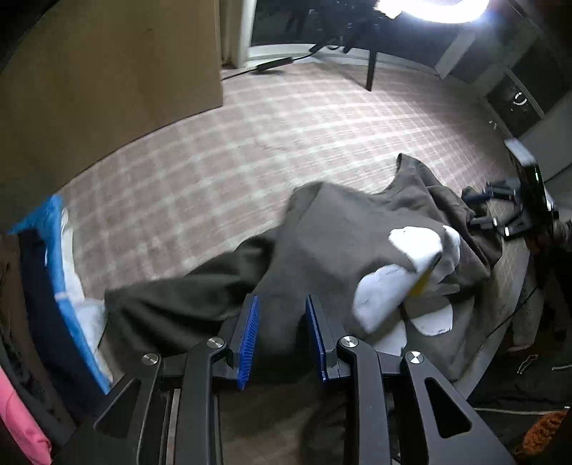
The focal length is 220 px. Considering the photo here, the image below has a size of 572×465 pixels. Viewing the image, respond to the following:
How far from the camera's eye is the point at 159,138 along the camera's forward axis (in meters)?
0.25

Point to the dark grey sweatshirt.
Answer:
(332, 246)

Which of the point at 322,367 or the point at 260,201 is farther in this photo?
the point at 260,201

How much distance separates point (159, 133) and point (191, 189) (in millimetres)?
128

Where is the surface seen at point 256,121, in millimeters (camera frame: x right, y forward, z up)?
(-37, 263, 159)

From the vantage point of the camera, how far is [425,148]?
31.4 centimetres

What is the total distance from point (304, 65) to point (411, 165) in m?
0.28

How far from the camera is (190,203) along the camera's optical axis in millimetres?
219

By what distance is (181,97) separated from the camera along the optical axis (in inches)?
9.25

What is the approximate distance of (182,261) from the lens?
7.88 inches

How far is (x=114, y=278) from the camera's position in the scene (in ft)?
0.60

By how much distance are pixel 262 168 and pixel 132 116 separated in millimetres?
204

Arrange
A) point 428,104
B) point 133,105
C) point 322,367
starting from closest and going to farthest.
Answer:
point 322,367
point 133,105
point 428,104

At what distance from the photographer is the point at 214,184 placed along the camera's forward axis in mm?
229

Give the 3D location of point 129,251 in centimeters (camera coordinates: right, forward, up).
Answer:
(-16.6, 19.5, -1.2)

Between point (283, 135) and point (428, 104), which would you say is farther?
point (428, 104)

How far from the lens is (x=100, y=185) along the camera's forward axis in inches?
8.68

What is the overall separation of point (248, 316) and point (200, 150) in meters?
0.23
